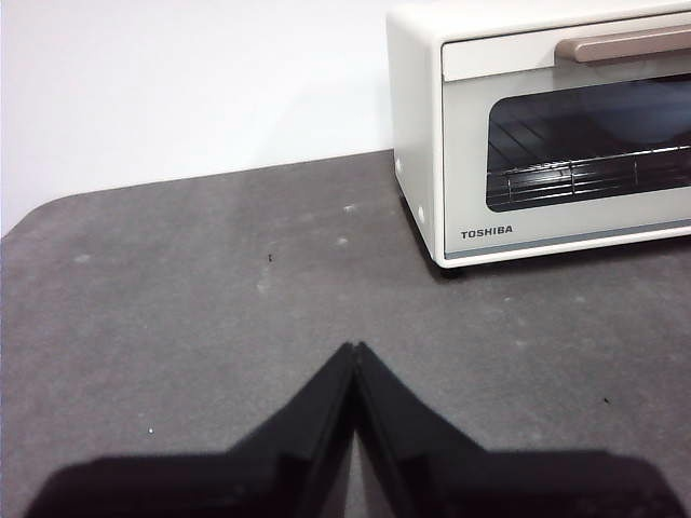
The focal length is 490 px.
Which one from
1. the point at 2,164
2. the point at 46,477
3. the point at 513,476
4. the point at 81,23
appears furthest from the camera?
the point at 2,164

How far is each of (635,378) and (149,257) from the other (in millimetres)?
458

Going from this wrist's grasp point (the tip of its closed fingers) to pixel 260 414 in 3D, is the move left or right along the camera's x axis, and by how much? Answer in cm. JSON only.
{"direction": "left", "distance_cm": 6.1}

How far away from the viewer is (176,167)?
0.713 meters

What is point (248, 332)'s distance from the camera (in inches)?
15.70

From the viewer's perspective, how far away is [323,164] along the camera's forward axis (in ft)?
2.342

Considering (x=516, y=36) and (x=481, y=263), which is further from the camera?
(x=481, y=263)

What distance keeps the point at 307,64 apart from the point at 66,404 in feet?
1.658

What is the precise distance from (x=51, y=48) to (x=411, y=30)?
1.645 feet

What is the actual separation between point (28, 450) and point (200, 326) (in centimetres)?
14.2

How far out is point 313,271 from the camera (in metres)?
0.470

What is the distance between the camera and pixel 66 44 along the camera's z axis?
0.621 m

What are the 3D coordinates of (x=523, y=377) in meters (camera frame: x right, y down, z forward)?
(0.113, 0.079, 0.329)

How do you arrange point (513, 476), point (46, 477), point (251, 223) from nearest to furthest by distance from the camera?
point (513, 476) < point (46, 477) < point (251, 223)

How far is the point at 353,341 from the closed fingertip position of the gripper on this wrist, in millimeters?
247

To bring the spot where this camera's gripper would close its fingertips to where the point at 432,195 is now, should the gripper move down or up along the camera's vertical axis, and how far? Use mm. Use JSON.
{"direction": "up", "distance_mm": 78}

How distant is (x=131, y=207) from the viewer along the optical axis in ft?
2.135

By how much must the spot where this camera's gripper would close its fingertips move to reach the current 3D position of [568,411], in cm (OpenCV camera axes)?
(13.2, 6.6, 16.9)

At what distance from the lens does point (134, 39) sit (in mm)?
627

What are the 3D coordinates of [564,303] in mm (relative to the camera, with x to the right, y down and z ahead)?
(167, 35, 391)

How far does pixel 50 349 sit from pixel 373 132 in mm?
497

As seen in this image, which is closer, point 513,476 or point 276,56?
point 513,476

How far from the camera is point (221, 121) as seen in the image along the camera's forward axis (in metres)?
0.688

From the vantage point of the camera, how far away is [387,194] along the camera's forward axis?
1.970 ft

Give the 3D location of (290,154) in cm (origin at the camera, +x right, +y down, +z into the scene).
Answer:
(-9.3, -15.6, 72.5)

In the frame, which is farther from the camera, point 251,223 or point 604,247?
point 251,223

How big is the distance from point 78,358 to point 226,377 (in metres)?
0.131
